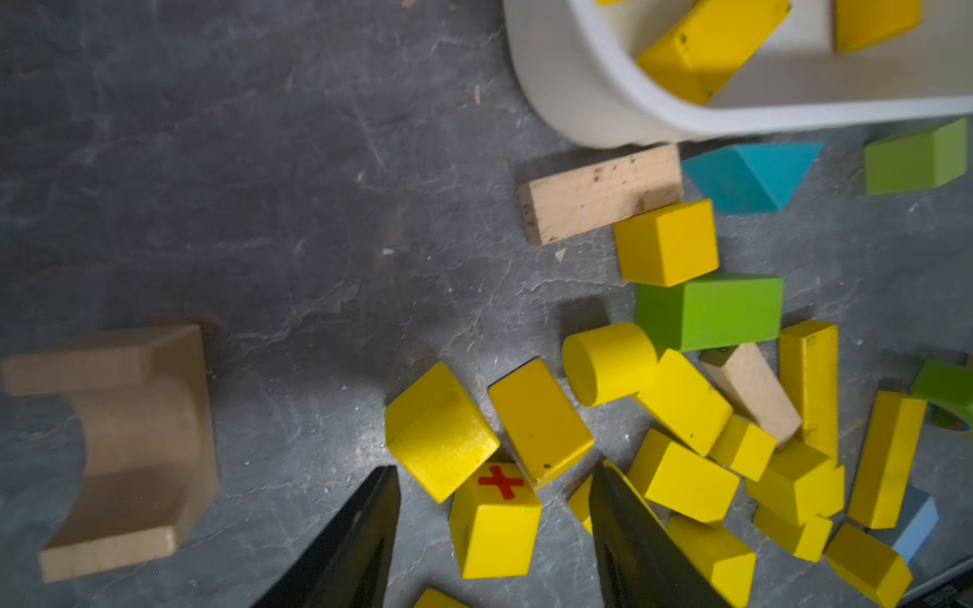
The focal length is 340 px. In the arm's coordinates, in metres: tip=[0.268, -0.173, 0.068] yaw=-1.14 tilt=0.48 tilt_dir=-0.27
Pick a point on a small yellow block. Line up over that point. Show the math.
Small yellow block: pixel (494, 514)
Going straight down, the gripper lands at: (466, 438)
Error right in the image ~ 0.011 m
Error up in the image ~ -0.031 m
Image right, in the arm's axes = (cos(yaw), sin(yaw)) = (cos(-1.14), sin(-1.14)) = (0.418, -0.909)
Image up, in the arm's axes = (-sin(yaw), cos(yaw)) = (0.909, 0.418)
Move = error right * image right + error up * image up = 0.011 * (0.418, -0.909) + (-0.031) * (0.909, 0.418) = (-0.024, -0.023) m
Goal = tip + move = (0.268, -0.173) + (-0.024, -0.023) = (0.244, -0.196) m
Distance to move = sqrt((-0.024)**2 + (-0.023)**2) = 0.033 m
Lined up before moving (within 0.02 m)? 0.033 >= 0.02, so no
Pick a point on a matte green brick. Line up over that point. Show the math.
Matte green brick: pixel (721, 309)
Going straight down, the gripper lands at: (466, 438)
Error right in the image ~ 0.115 m
Error up in the image ~ 0.039 m
Image right, in the arm's axes = (cos(yaw), sin(yaw)) = (cos(-1.14), sin(-1.14)) = (0.418, -0.909)
Image up, in the arm's axes = (-sin(yaw), cos(yaw)) = (0.909, 0.418)
Move = error right * image right + error up * image up = 0.115 * (0.418, -0.909) + 0.039 * (0.909, 0.418) = (0.084, -0.088) m
Goal = tip + move = (0.268, -0.173) + (0.084, -0.088) = (0.352, -0.261) m
Distance to move = sqrt(0.084**2 + (-0.088)**2) = 0.122 m
Lined up before moving (within 0.02 m)? 0.122 >= 0.02, so no
